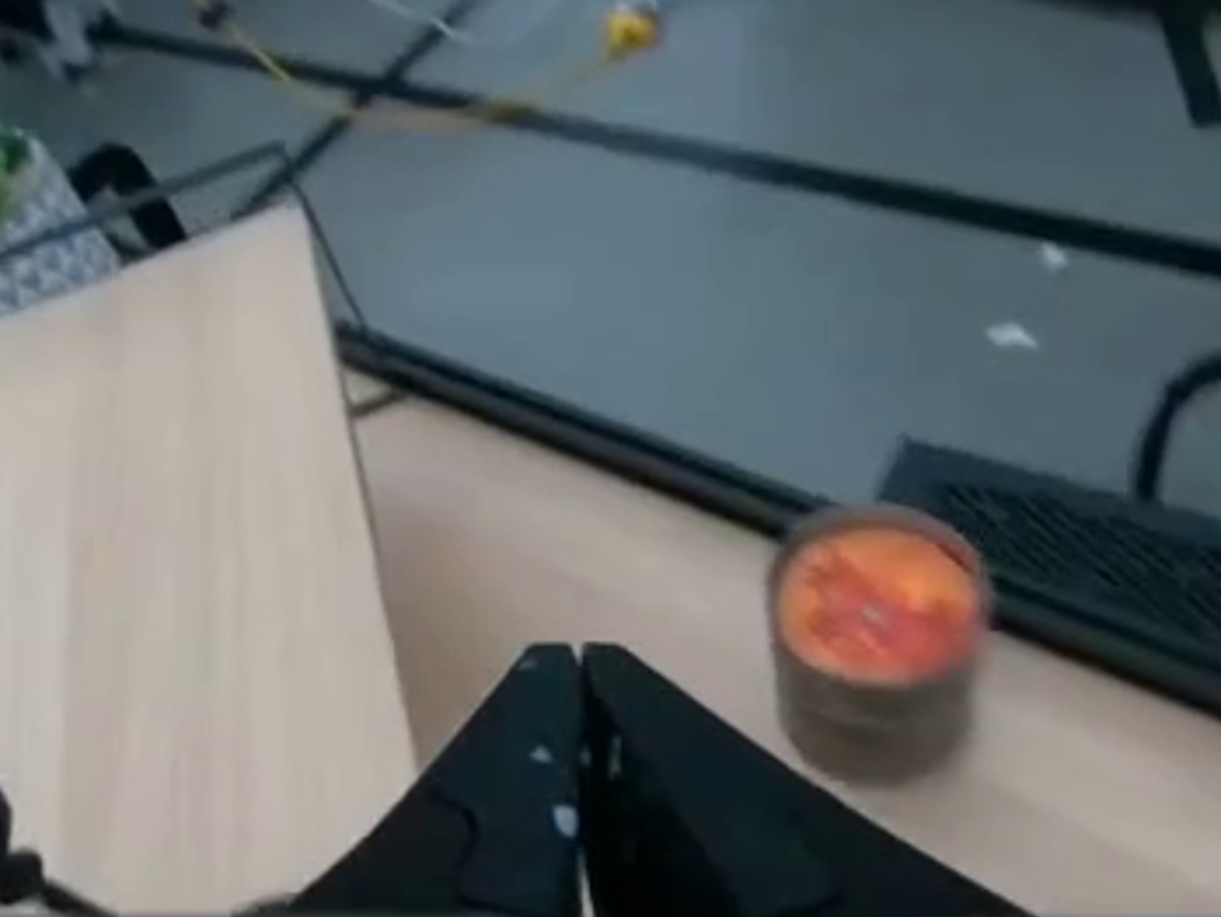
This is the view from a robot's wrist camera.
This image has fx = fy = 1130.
The maximum extent of the orange jar candle at (x=877, y=573) is roughly 10 cm.
Measured across, the orange jar candle at (x=877, y=573) comes to 7 cm.
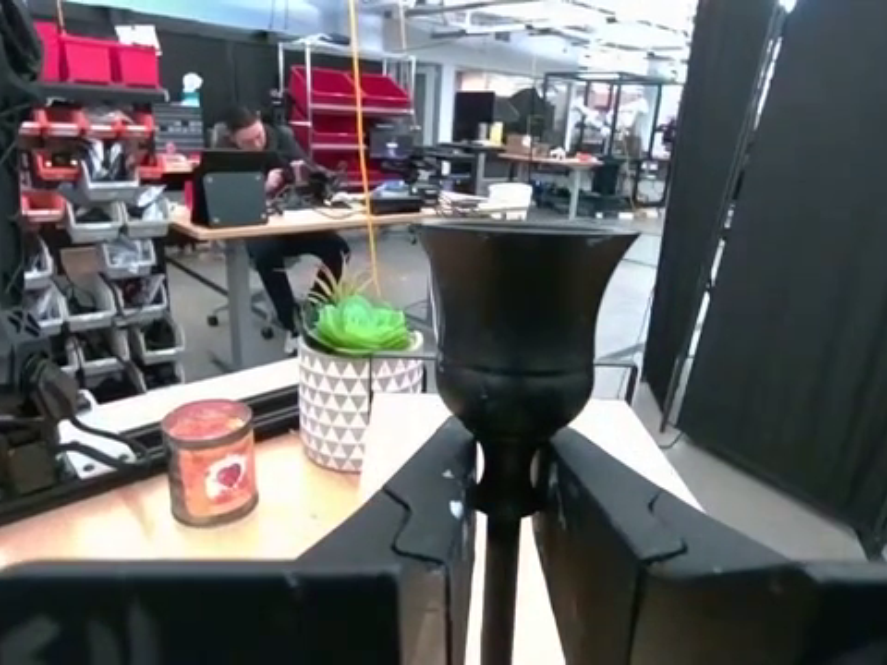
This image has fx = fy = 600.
The maximum extent of the red-filled jar is roughly 11 cm.
Measured across, the red-filled jar comes to 7 cm.
